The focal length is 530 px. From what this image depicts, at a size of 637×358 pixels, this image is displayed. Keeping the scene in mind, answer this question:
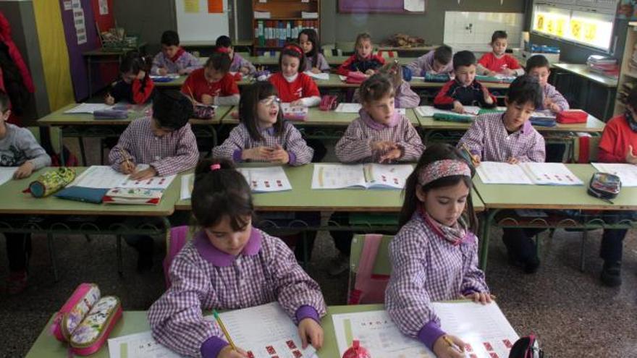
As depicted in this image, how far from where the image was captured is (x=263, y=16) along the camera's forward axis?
7.84m

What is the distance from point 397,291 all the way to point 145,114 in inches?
112

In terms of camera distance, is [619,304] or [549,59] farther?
[549,59]

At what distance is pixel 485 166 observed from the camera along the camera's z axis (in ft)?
8.84

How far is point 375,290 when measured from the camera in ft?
6.08

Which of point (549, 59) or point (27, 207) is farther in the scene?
point (549, 59)

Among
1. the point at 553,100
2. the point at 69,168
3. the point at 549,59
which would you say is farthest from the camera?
the point at 549,59

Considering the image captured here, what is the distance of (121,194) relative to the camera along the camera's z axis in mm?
2270

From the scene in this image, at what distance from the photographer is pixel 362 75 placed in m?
5.02

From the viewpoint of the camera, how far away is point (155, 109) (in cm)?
269

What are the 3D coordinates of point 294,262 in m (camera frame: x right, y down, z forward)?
(-0.07, 0.26, 1.62)

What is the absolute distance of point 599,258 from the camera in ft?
10.4

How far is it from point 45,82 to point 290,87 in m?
3.29

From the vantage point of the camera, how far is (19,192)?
238 centimetres

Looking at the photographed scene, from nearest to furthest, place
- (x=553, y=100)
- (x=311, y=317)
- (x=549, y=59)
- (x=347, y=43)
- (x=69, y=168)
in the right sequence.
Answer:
(x=311, y=317) → (x=69, y=168) → (x=553, y=100) → (x=549, y=59) → (x=347, y=43)

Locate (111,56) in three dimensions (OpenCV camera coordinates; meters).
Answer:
(-2.81, -1.67, 7.23)

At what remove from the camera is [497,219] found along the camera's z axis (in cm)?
253

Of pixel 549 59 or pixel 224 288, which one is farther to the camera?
pixel 549 59

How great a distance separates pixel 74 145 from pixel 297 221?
3891 millimetres

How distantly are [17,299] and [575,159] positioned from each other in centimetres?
314

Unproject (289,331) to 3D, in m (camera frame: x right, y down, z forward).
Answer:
(-0.08, 0.40, 1.41)

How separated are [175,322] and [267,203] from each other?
95 cm

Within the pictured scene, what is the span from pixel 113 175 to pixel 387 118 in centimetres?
141
